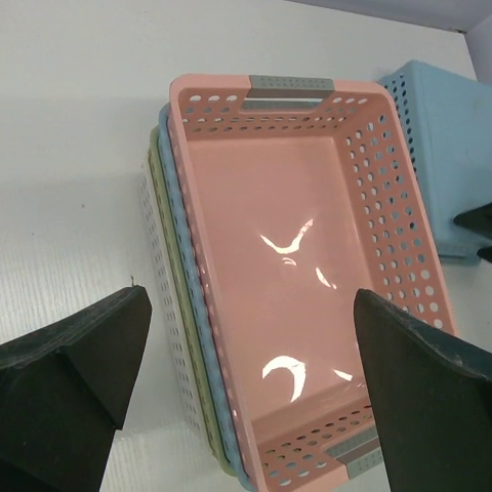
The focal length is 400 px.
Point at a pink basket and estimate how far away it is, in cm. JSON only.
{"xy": [303, 205], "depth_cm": 40.4}
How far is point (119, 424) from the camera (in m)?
0.12
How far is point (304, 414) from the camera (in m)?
0.36
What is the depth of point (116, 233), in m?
0.42
